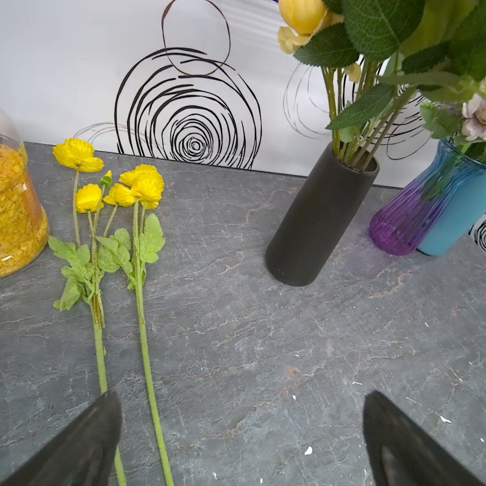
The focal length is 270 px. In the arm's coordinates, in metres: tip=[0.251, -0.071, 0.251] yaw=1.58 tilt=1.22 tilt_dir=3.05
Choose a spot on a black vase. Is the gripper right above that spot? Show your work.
Black vase: pixel (333, 191)
Where the gripper would land: (179, 471)
Gap right in the picture ~ 0.136 m
Gap up in the picture ~ 0.247 m
Picture right, in the arm's axes = (cos(yaw), sin(yaw)) = (cos(1.58), sin(1.58)) = (-0.009, 1.000)
Picture up, in the arm's axes = (-sin(yaw), cos(yaw)) = (-1.000, -0.009)
Move = gap right * picture right + gap up * picture up = 0.136 * (-0.009, 1.000) + 0.247 * (-1.000, -0.009) = (-0.248, 0.134) m
Goal = tip + move = (0.251, -0.071) + (-0.248, 0.134) = (0.003, 0.063) m
Distance to move = sqrt((-0.248)**2 + 0.134**2) = 0.282 m
Lined up (within 0.02 m)? 0.282 >= 0.02, so no
